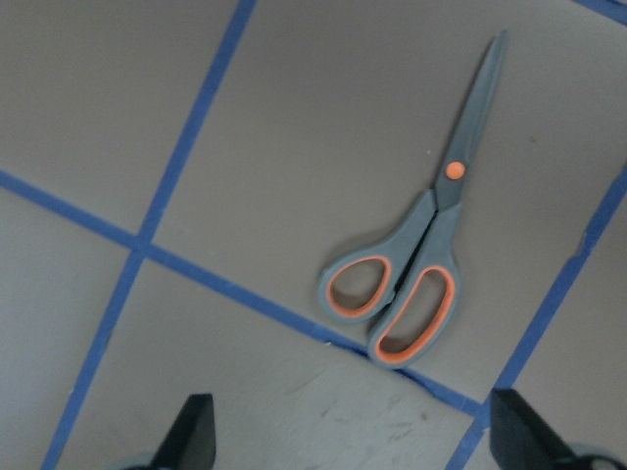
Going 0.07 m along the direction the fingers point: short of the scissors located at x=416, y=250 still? Yes
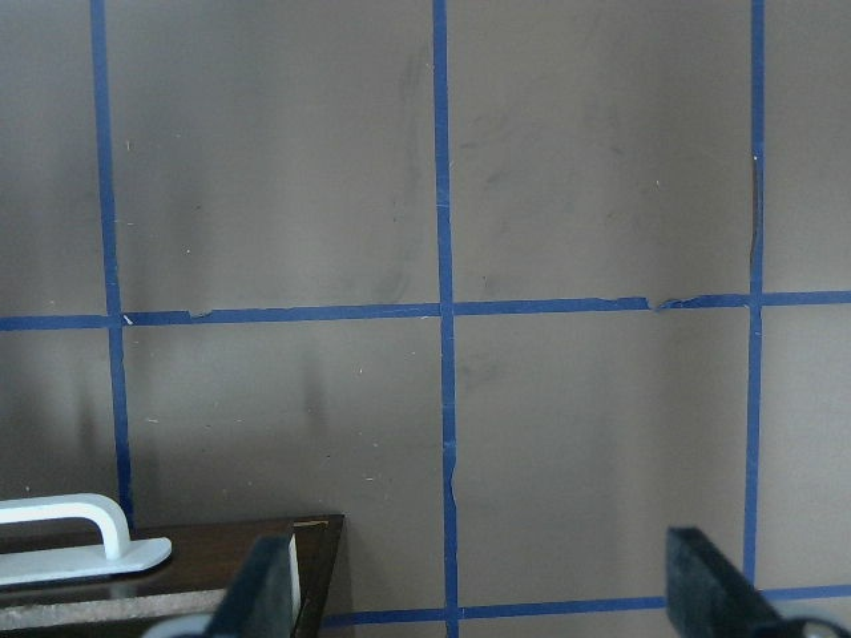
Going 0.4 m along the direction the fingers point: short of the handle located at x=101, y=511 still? No
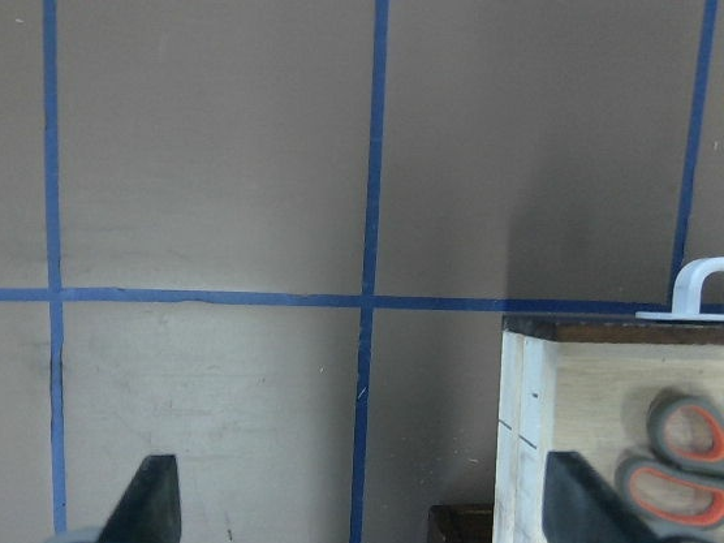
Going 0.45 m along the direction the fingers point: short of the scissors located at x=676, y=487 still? No
